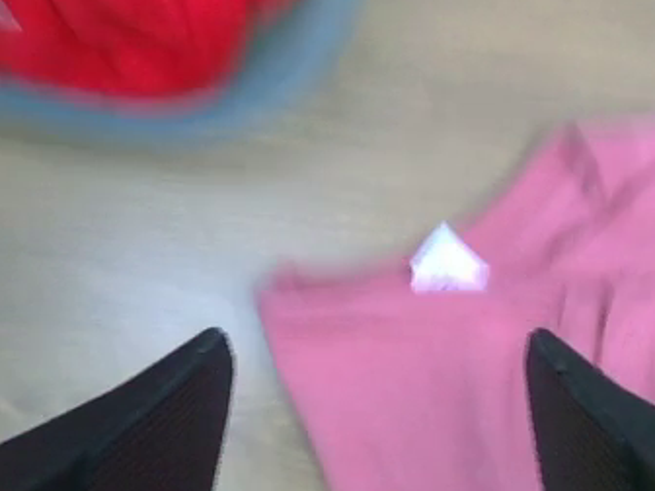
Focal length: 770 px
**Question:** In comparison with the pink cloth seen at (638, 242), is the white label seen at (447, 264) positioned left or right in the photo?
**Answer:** left

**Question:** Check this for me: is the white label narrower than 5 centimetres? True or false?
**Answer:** true

